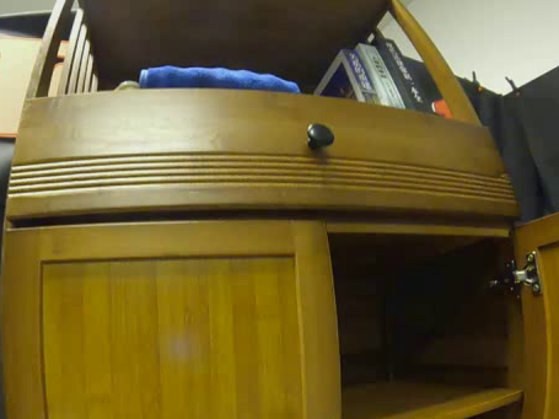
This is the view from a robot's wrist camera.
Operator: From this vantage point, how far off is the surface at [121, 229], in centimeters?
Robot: Approx. 29.0 cm
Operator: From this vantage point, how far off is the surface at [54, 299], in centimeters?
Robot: Approx. 25.4 cm
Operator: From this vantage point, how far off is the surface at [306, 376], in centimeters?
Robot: Approx. 29.1 cm
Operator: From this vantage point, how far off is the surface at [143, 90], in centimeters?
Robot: Approx. 36.6 cm
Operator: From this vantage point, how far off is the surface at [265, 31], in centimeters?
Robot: Approx. 74.4 cm
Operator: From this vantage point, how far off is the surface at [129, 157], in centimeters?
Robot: Approx. 32.0 cm
